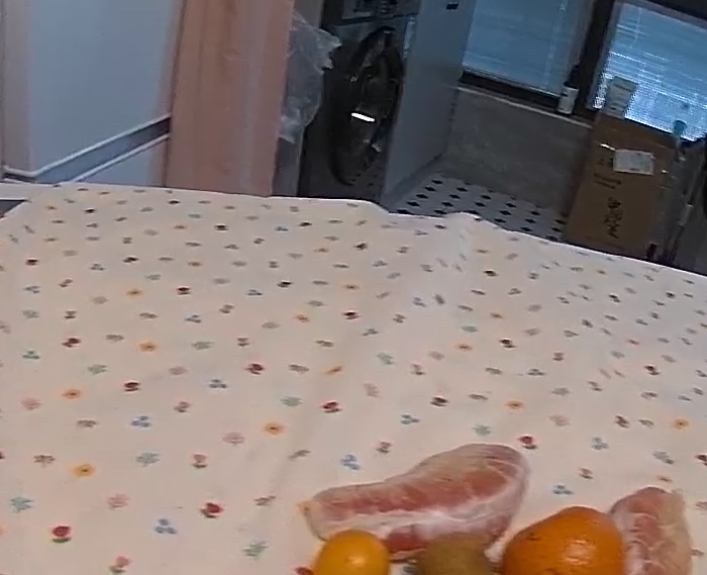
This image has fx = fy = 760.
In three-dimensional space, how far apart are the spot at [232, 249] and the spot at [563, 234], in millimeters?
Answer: Around 2304 mm, point to point.
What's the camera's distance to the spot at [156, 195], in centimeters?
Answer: Depth: 50.4 cm.
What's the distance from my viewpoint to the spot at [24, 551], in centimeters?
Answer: It's roughly 22.6 cm from the lens.
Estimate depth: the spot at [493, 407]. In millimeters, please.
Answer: It's roughly 345 mm from the lens.
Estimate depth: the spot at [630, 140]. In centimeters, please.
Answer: Depth: 246.0 cm.
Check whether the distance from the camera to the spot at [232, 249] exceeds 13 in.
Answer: Yes.
